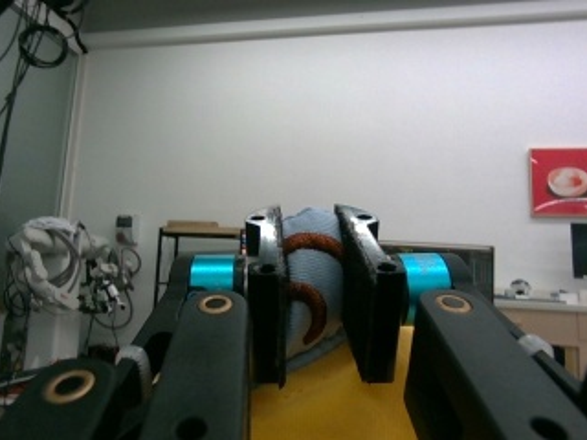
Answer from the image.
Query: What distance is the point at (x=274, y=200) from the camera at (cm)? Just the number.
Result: 337.3
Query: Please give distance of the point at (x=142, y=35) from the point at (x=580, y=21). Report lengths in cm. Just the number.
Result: 381.3
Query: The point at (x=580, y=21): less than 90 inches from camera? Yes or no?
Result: No
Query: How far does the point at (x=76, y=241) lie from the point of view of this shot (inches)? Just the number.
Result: 110.3
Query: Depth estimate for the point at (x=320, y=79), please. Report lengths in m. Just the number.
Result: 3.503
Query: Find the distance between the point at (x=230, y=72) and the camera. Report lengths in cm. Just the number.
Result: 361.2
